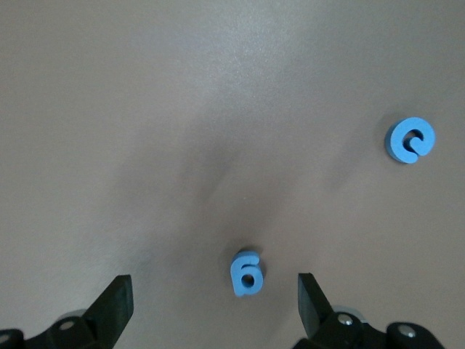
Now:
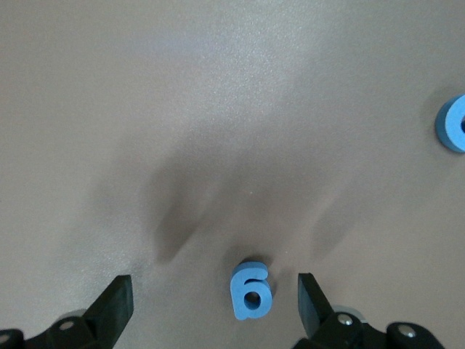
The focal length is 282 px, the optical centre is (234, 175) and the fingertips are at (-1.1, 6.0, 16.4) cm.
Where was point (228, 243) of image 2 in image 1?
[227, 236]
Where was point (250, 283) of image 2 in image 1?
[245, 267]
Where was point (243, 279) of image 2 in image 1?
[240, 265]
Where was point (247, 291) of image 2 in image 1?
[243, 274]
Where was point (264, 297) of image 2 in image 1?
[256, 278]
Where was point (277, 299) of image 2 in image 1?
[267, 280]
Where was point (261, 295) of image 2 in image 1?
[255, 277]
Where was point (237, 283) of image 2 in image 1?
[235, 268]
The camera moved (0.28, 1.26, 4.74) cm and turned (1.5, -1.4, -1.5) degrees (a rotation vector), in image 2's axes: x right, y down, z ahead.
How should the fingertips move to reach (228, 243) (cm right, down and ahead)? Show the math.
Same point in image 1: (227, 236)
Lens distortion: small
Without the rotation = (227, 236) rotated by (-1.5, 1.4, 1.5) degrees = (232, 244)
Parallax in x = 232 - 228 = 4 px, too small to triangulate
Depth by eye ~ 17.2 cm
Right of the camera = (x - centre x) * depth / focal length = (228 - 234) * 17.2 / 282 = -0.4 cm
Down from the camera = (y - centre y) * depth / focal length = (243 - 175) * 17.2 / 282 = 4.1 cm
Offset = (right, down, depth) - fingertips = (-0.4, 4.1, 17.2) - (-1.1, 6.0, 16.4) = (0.7, -1.9, 0.8) cm
Would closing now pinch that exact spot? maybe
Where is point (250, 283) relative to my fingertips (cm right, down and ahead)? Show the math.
Same point in image 1: (245, 267)
Lens distortion: small
Without the rotation = (245, 267) rotated by (-1.5, 1.4, 1.5) degrees = (250, 276)
Parallax in y = 276 - 283 = -7 px, too small to triangulate
Depth by eye ~ 16.7 cm
Right of the camera = (x - centre x) * depth / focal length = (250 - 234) * 16.7 / 282 = 0.9 cm
Down from the camera = (y - centre y) * depth / focal length = (283 - 175) * 16.7 / 282 = 6.4 cm
Offset = (right, down, depth) - fingertips = (0.9, 6.4, 16.7) - (-1.1, 6.0, 16.4) = (2.0, 0.4, 0.3) cm
Would closing now pinch that exact spot? maybe
